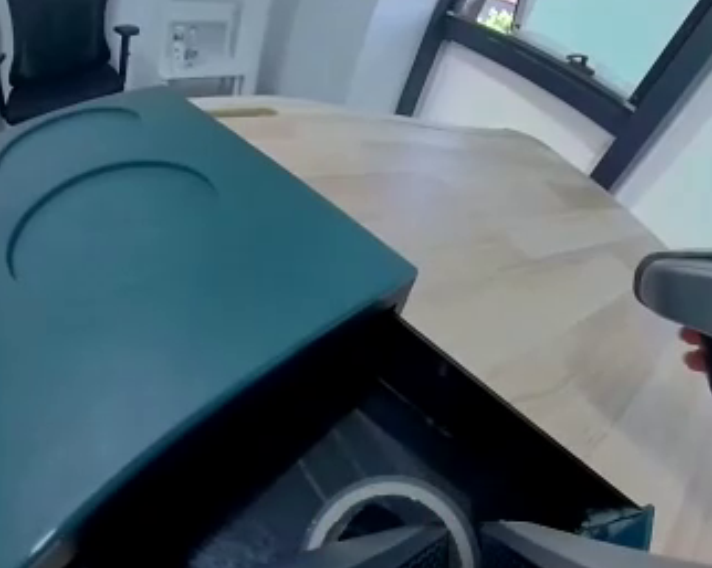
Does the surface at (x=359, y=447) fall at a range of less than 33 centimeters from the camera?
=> yes
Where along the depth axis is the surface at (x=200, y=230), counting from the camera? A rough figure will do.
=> 13 centimeters
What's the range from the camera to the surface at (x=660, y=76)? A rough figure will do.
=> 63 centimeters
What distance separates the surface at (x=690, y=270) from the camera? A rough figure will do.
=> 9 centimeters
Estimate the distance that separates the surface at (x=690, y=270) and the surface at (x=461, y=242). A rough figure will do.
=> 20 centimeters
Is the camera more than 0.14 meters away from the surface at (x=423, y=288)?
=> yes
